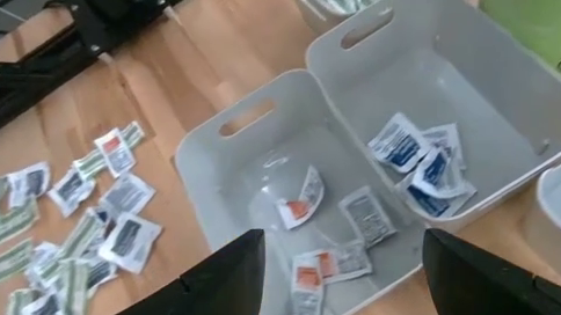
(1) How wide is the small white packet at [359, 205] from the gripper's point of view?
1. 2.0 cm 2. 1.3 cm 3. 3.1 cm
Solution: 3. 3.1 cm
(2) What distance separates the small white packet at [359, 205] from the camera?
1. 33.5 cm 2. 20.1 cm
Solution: 1. 33.5 cm
